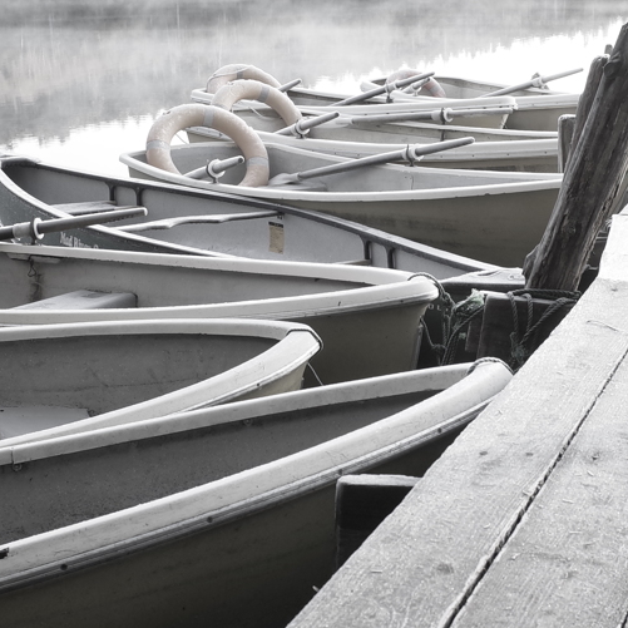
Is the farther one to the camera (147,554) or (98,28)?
(98,28)

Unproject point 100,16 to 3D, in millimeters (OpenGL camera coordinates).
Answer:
(-8695, 12208, -44623)

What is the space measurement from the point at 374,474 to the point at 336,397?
0.65 metres

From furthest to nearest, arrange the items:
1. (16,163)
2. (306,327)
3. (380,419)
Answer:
(16,163), (306,327), (380,419)

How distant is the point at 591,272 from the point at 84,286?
7.93 ft

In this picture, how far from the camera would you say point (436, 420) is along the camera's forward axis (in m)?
2.72

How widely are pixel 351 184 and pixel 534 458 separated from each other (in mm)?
6565

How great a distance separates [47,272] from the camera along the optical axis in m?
5.42

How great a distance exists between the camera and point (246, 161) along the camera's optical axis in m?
8.94

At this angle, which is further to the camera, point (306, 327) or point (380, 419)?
point (306, 327)

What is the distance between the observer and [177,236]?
7488 mm

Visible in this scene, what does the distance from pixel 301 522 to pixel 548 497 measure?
1.06 m

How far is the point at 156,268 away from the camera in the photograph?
5.17 m

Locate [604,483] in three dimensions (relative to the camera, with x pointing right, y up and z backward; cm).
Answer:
(51, -29, -183)

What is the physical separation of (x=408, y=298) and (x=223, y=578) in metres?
1.68

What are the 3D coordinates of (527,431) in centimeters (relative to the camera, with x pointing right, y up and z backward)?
(42, -23, -208)

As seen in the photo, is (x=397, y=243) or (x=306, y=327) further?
(x=397, y=243)

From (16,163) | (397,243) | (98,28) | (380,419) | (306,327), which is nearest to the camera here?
(380,419)

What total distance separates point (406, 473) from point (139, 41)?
32778 millimetres

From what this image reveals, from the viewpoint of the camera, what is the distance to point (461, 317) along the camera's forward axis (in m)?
4.61

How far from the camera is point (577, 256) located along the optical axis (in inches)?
155

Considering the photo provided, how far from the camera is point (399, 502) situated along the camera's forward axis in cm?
218

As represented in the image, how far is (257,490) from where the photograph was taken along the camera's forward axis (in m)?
2.64
